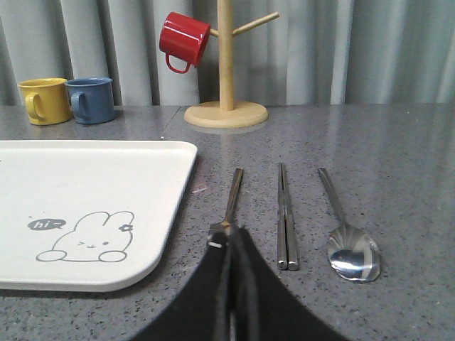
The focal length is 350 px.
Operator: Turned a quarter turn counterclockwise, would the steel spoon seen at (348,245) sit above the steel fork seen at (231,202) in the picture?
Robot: yes
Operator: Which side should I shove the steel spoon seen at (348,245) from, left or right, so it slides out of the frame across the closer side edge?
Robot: left
